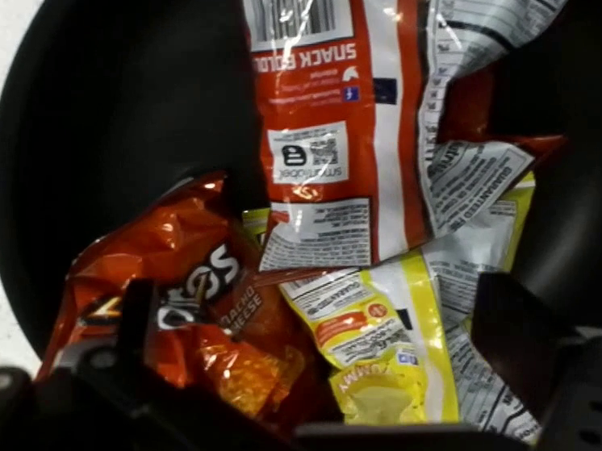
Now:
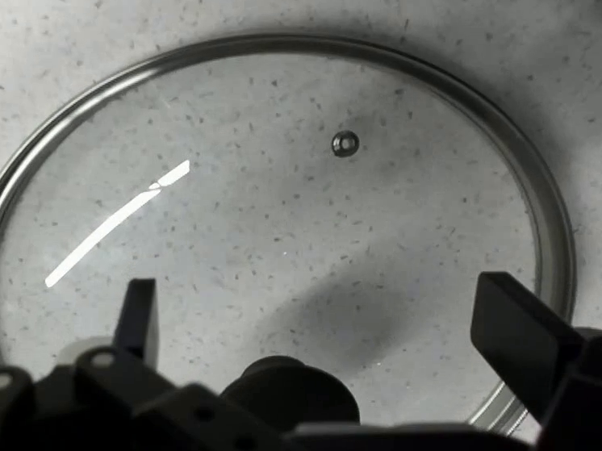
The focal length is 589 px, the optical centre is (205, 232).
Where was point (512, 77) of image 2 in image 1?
hidden
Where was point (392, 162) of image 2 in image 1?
hidden
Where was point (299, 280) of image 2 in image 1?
out of view
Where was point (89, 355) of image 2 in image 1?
on the gripper
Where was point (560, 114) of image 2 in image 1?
hidden
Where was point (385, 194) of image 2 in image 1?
out of view
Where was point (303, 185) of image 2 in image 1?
out of view
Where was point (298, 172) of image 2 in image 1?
out of view
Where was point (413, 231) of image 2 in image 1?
out of view
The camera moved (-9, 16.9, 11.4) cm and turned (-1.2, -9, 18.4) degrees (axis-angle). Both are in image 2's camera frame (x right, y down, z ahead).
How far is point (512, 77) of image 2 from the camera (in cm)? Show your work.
Match in image 1: hidden, so can't triangulate
Depth: about 23.5 cm
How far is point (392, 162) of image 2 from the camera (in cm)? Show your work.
Match in image 1: hidden, so can't triangulate
Depth: about 24.9 cm
